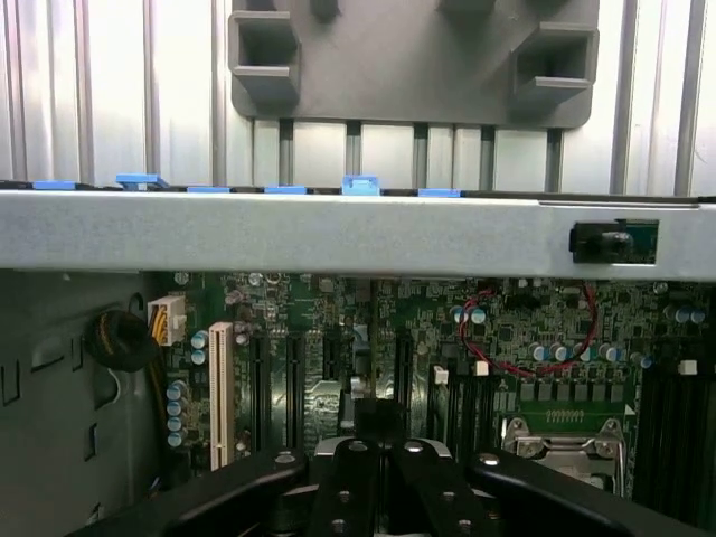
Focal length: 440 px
Prompt: The point at (x=87, y=204) and the point at (x=107, y=60): which one is nearer to the camera?
Response: The point at (x=87, y=204)

Prompt: What's the distance from my viewpoint to the point at (x=140, y=33)?
Response: 250mm

Prompt: How far is the point at (x=77, y=218) from where the picture was taken?
Response: 94mm

Prompt: Distance of the point at (x=632, y=93) from the lens?
Response: 259mm

